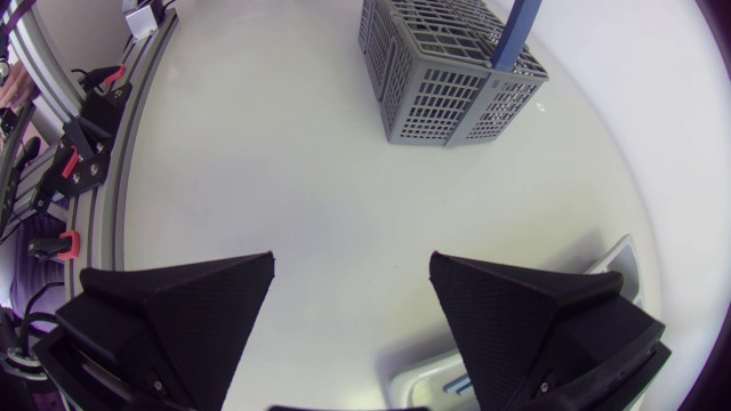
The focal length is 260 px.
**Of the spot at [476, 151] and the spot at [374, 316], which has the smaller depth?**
the spot at [374, 316]

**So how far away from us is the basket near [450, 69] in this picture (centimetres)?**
about 16.9 cm

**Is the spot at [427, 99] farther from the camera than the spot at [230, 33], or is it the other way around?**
the spot at [230, 33]

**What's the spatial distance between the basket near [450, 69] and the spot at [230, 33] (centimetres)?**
about 37.9 cm

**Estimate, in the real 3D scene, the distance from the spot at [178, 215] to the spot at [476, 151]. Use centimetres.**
about 33.2 cm

